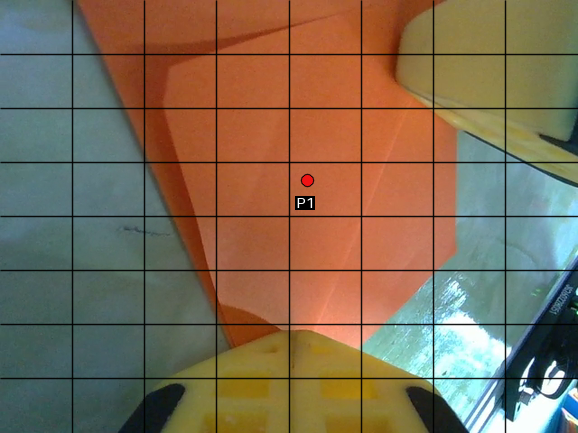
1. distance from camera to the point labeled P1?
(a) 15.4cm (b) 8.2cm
b
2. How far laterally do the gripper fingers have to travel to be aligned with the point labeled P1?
0.3cm right
